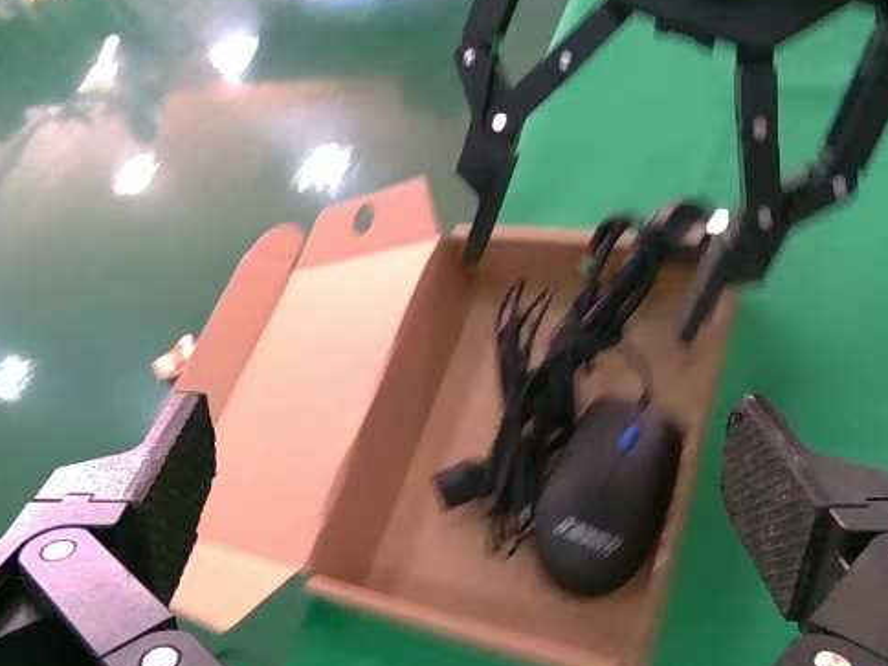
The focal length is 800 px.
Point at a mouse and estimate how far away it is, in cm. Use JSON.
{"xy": [599, 510], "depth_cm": 38.9}
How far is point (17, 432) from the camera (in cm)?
68.1
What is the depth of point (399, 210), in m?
0.560
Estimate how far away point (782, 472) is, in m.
0.132
